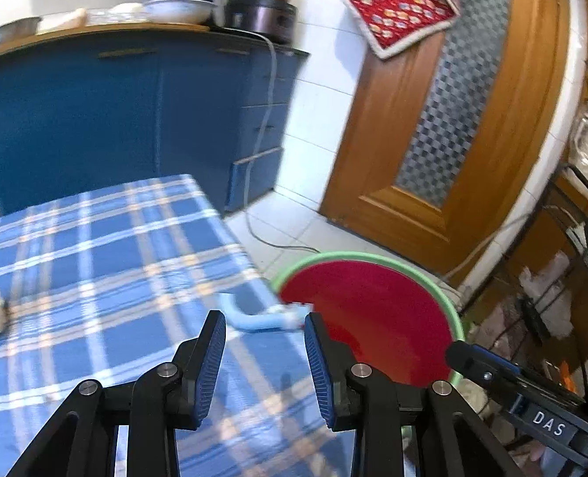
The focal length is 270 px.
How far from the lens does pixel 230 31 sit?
0.809 m

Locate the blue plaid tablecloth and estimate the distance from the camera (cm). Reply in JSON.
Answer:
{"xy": [97, 255], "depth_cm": 22.1}

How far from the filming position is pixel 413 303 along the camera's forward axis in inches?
13.86

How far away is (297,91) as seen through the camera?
46.44 inches

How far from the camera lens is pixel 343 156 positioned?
1193 millimetres

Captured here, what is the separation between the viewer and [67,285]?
0.183 meters

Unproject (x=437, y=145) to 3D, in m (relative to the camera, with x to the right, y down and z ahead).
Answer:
(0.617, -0.398, 0.993)

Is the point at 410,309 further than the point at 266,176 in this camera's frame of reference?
No

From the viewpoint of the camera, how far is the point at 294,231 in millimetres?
1292

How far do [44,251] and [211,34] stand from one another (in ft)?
2.333

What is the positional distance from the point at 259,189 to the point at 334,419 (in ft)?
4.391

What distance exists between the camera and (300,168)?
139.2cm

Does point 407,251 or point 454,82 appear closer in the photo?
point 454,82

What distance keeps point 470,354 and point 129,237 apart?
0.322 meters

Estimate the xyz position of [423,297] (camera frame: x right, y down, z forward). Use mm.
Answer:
(179, 79, 336)

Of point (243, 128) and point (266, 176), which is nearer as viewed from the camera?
point (243, 128)

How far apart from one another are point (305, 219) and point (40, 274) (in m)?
1.253

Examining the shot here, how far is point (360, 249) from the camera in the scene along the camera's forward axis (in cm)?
129.2
